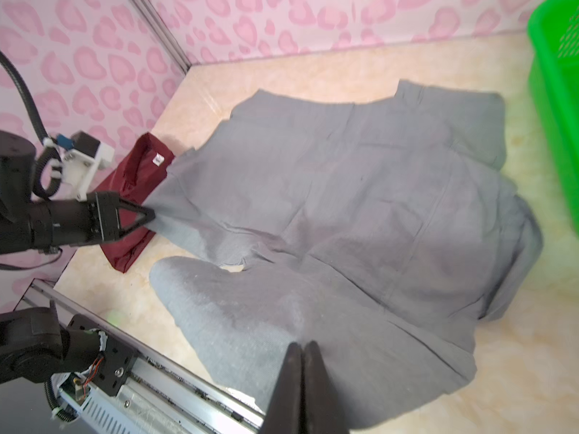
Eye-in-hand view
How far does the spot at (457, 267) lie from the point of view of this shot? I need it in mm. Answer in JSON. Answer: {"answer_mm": 317}
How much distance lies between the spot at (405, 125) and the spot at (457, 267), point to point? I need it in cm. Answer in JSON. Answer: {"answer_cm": 26}
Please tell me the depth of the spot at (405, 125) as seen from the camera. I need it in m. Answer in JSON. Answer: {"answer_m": 0.44}
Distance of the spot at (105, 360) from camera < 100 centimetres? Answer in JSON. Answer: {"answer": true}
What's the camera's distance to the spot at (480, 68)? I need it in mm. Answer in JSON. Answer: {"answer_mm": 435}
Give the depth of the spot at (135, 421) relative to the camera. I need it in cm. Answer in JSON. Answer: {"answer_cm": 39}
